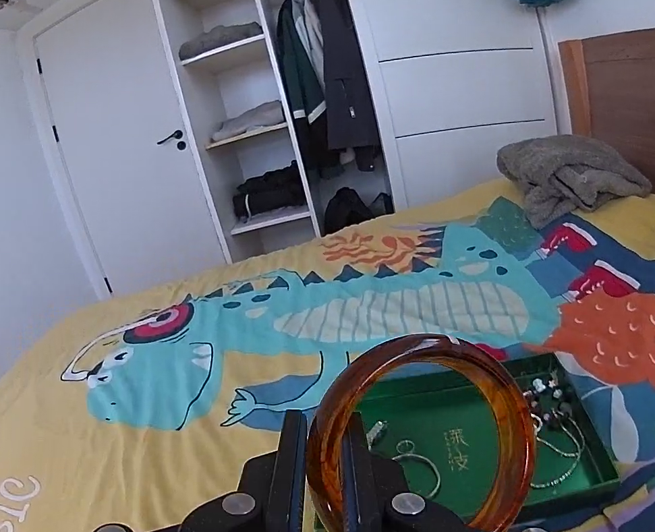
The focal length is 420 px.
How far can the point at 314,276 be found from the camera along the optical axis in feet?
3.106

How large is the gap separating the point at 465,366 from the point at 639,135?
1193 millimetres

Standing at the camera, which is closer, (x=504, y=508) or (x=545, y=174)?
(x=504, y=508)

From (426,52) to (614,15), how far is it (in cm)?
70.9

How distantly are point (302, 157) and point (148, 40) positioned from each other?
46.53 inches

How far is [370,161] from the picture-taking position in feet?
5.791

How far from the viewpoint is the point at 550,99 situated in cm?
139.4

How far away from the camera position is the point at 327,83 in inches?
57.57

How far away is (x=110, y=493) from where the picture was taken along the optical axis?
434 mm

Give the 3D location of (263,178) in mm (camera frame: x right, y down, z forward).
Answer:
(-271, -377, 1738)

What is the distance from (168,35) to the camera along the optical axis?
1347mm

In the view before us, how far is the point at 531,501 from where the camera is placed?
319 millimetres

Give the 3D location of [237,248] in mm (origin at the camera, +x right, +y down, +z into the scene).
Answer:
(-381, -78, 1735)

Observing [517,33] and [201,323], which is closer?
[201,323]

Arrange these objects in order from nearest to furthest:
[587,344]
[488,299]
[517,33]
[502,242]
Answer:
[587,344]
[488,299]
[502,242]
[517,33]

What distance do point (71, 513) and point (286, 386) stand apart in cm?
37.0

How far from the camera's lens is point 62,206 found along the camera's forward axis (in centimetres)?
216.0

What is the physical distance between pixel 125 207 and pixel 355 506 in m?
2.441

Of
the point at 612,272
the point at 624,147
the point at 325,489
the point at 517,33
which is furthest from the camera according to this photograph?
the point at 517,33

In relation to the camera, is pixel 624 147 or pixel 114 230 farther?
pixel 114 230

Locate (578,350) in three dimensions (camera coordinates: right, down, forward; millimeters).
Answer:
(339, 104, 479)

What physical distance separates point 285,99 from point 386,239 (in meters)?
0.793

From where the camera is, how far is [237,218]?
181.2cm
